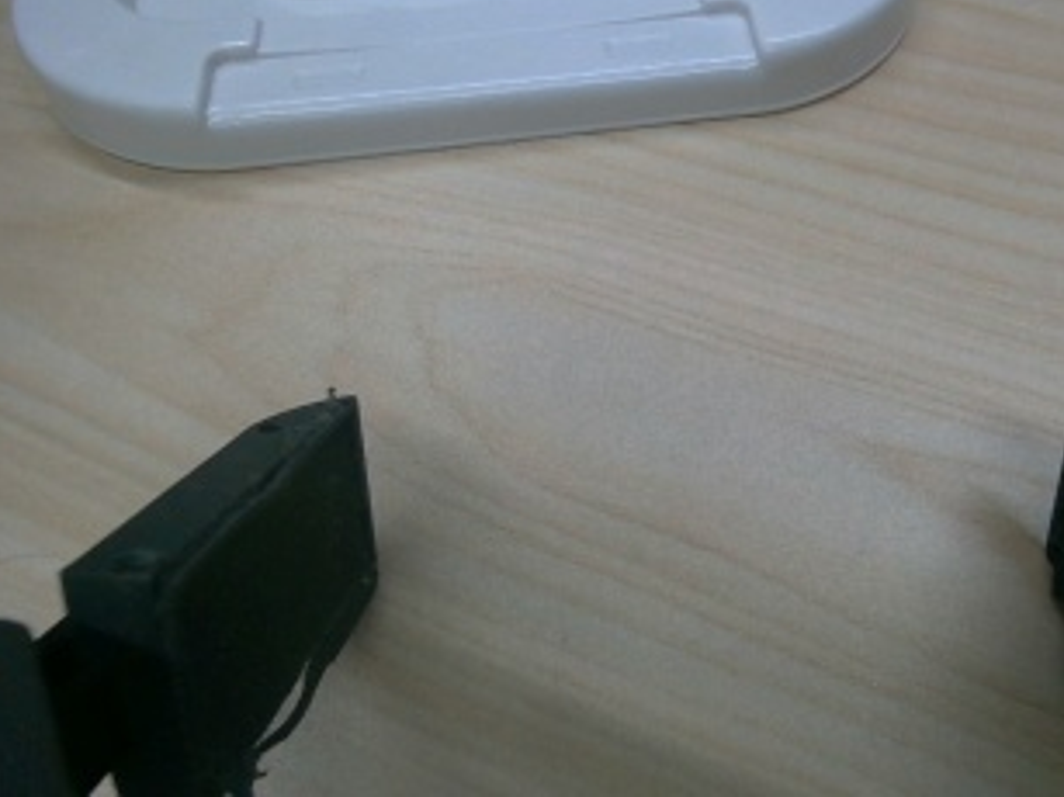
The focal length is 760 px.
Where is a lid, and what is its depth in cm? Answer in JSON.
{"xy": [466, 50], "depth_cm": 13.0}
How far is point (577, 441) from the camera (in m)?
0.106
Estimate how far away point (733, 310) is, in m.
0.116
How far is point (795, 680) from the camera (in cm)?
9.1
